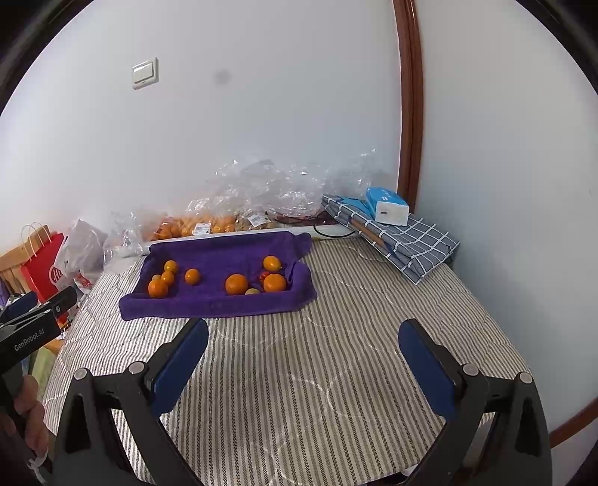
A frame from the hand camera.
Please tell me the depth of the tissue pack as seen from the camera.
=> 52.2 cm
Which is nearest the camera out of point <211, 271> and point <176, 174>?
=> point <211, 271>
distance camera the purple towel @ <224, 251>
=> 51.9 cm
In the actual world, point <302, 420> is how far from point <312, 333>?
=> 14.0 cm
